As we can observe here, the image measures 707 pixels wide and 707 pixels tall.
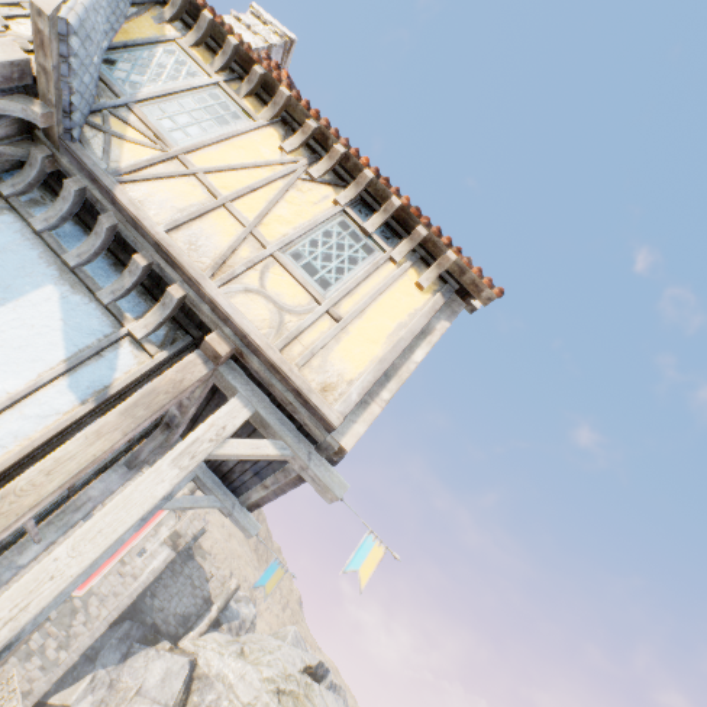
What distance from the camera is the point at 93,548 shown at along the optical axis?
3.48 meters

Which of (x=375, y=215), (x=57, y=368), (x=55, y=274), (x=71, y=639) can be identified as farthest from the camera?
(x=71, y=639)

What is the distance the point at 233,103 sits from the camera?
5.93 m

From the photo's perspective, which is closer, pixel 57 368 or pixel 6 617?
pixel 6 617

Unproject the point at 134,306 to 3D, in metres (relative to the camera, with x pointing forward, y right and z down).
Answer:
(4.65, -2.29, -0.50)

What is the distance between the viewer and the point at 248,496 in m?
6.51

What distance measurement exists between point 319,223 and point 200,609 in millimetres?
41074

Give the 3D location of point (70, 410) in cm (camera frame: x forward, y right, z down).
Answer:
(395, -250, 50)

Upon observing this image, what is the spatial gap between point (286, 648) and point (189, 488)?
15.7 meters

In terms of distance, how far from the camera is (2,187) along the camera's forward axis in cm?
440

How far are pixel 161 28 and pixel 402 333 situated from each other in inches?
209

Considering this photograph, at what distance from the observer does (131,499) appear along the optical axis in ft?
12.3

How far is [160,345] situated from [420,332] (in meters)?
3.06

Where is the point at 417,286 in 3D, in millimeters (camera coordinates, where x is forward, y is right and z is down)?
(6021, 812, -891)

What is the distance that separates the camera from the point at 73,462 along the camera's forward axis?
363 cm

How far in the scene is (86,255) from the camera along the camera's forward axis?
14.7 ft

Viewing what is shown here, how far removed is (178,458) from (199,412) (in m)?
2.01

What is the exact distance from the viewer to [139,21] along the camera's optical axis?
5765mm

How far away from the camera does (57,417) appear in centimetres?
388

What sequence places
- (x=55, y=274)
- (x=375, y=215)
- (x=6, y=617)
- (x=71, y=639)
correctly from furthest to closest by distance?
(x=71, y=639) > (x=375, y=215) > (x=55, y=274) > (x=6, y=617)

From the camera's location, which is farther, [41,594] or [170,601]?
[170,601]

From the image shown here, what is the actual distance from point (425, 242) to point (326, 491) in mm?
3457

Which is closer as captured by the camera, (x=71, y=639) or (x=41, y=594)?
(x=41, y=594)
